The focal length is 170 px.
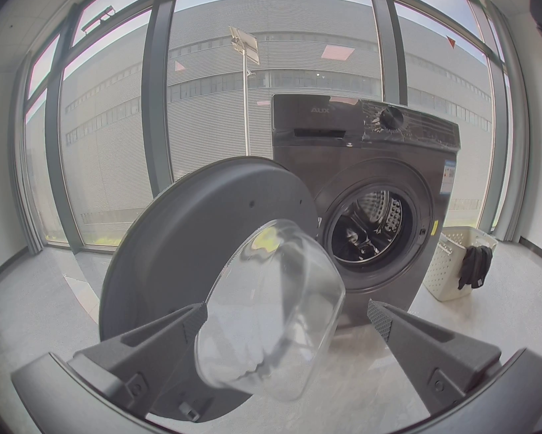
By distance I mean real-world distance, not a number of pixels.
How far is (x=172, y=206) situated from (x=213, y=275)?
7.5 centimetres

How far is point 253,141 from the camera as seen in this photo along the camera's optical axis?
3.255ft

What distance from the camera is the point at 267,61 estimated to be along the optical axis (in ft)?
2.666

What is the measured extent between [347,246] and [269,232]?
56.2 cm

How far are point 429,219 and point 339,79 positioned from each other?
3.089 ft

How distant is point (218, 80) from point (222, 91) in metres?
0.081

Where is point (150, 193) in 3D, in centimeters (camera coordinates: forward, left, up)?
(106.5, 83.6, 16.4)

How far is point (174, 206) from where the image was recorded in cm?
12.6

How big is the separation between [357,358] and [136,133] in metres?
1.689

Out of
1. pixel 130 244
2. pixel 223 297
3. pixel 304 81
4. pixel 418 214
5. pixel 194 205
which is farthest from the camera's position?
pixel 304 81

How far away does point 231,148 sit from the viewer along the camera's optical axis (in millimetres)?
1020

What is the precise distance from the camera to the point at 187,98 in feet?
2.991

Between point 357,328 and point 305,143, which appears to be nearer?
point 305,143

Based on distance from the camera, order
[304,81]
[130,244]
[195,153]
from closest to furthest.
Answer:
[130,244] → [304,81] → [195,153]

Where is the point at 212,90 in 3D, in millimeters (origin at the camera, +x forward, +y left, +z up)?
(895, 372, 773)

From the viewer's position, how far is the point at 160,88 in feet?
2.744

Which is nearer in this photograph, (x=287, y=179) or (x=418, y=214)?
(x=287, y=179)

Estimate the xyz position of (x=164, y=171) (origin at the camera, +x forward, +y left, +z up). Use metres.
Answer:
(1.012, 0.693, 0.297)

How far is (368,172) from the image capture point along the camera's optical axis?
39.8 cm

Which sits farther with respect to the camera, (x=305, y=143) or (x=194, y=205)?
(x=305, y=143)

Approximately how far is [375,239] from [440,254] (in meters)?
0.414

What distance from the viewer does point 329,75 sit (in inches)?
32.40

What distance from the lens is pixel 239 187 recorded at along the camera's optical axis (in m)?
0.168
